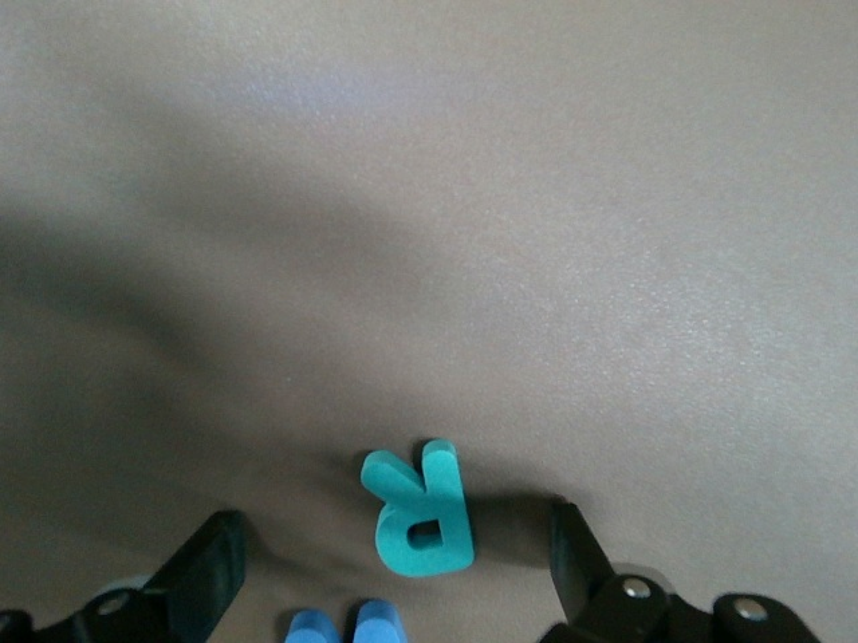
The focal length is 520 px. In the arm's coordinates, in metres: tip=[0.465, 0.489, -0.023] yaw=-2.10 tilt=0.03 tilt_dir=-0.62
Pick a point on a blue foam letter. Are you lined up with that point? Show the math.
Blue foam letter: pixel (431, 501)
Going straight down, the gripper lands at: (397, 512)
Offset right in the image ≈ 0.011 m
Offset up in the image ≈ 0.015 m
Image right, in the arm's axes = (cos(yaw), sin(yaw)) = (cos(-2.10), sin(-2.10)) = (-0.505, -0.863)
Image up, in the arm's axes = (-sin(yaw), cos(yaw)) = (0.863, -0.505)
Move = offset right × image right + offset up × image up = 0.011 × (-0.505, -0.863) + 0.015 × (0.863, -0.505) = (0.007, -0.017) m
Target = tip + move = (0.465, 0.489) + (0.007, -0.017) = (0.472, 0.472) m
Length of the move = √(0.007² + (-0.017)²) = 0.018 m
Lined up (within 0.02 m)? 0.018 < 0.02, so yes
